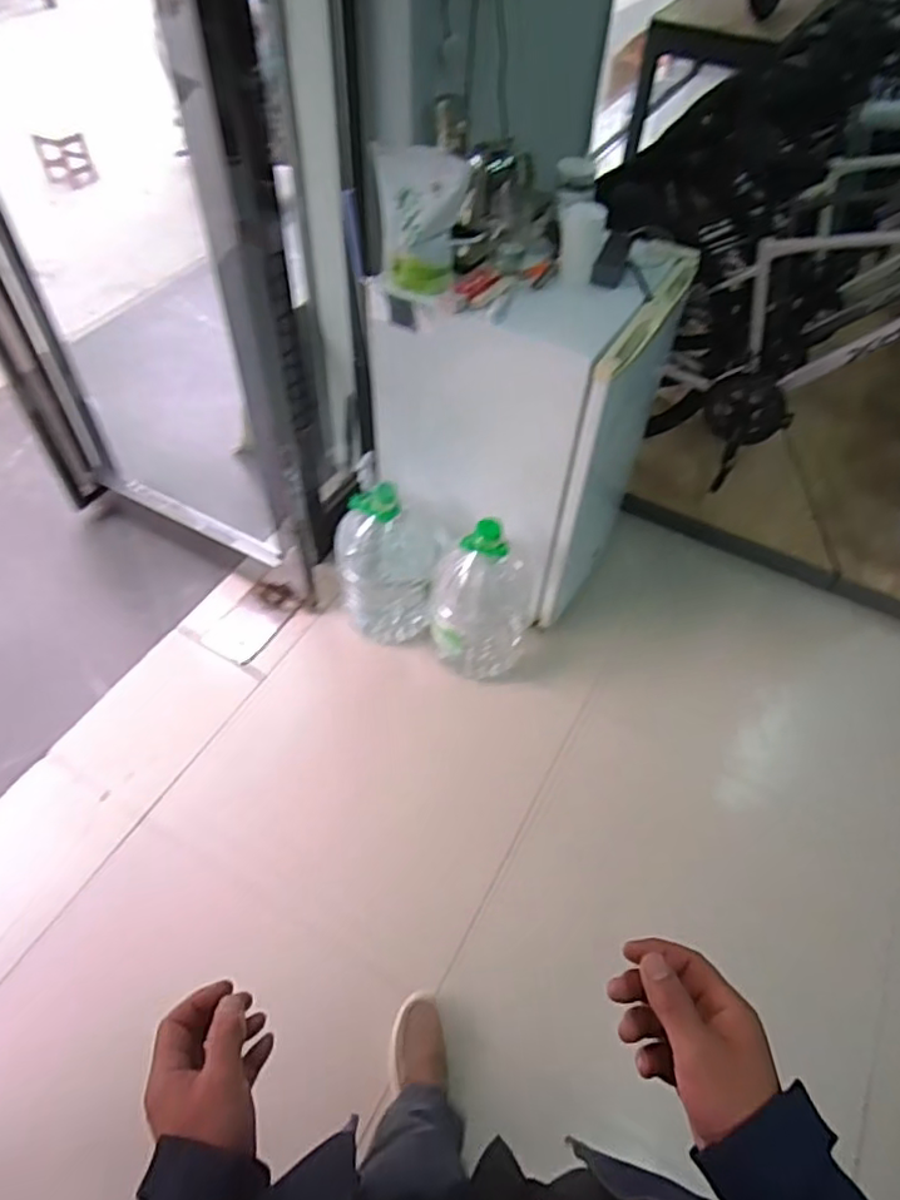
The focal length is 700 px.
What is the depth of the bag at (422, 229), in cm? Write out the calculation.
Opposite edges: (422, 145), (422, 295)
Actual span ≈ 27.3 cm
Apparent span = 295 - 145 = 150 px
Distance = focal length · actual span / apparent span = 700 · 27.3 / 150 = 127.4 cm
